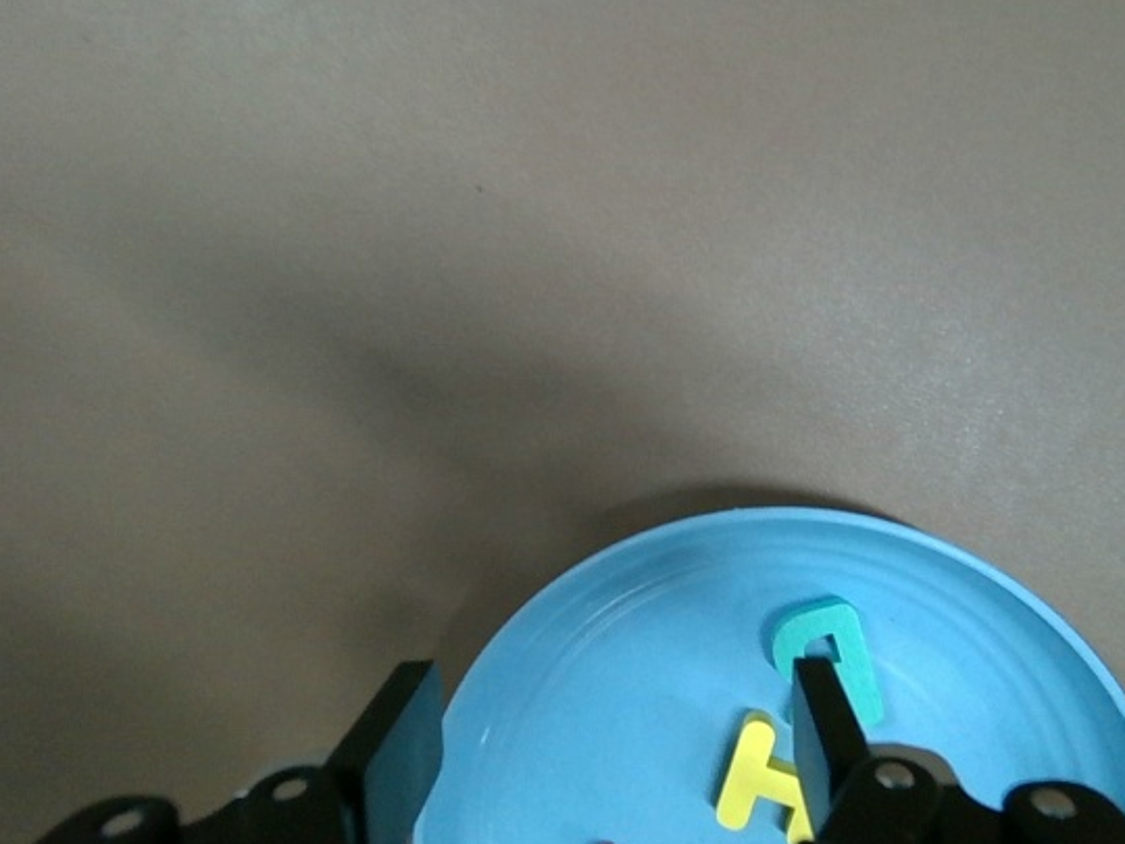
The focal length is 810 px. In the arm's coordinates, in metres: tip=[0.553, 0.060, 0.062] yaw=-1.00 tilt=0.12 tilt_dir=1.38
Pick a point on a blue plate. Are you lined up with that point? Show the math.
Blue plate: at (1080, 680)
Where the gripper would land: (646, 605)
Gap right in the picture ≈ 0.111 m
Gap up in the picture ≈ -0.016 m
Picture right, in the arm's axes = (cos(yaw), sin(yaw)) = (cos(-1.00), sin(-1.00)) = (0.540, -0.841)
Picture up, in the arm's axes = (-sin(yaw), cos(yaw)) = (0.841, 0.540)
Move = gap right × picture right + gap up × picture up = 0.111 × (0.540, -0.841) + (-0.016) × (0.841, 0.540) = (0.046, -0.102) m
New position = tip + move = (0.553, 0.060) + (0.046, -0.102) = (0.599, -0.042) m
Length of the move = √(0.046² + (-0.102)²) = 0.112 m
Lined up (within 0.02 m)? 0.112 ≥ 0.02, so no
